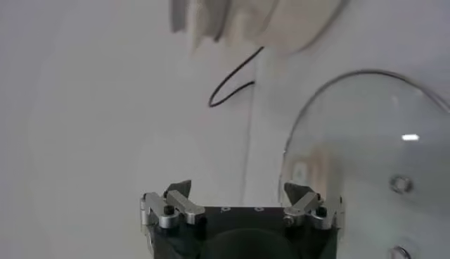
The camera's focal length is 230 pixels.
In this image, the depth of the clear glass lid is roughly 223 millimetres.
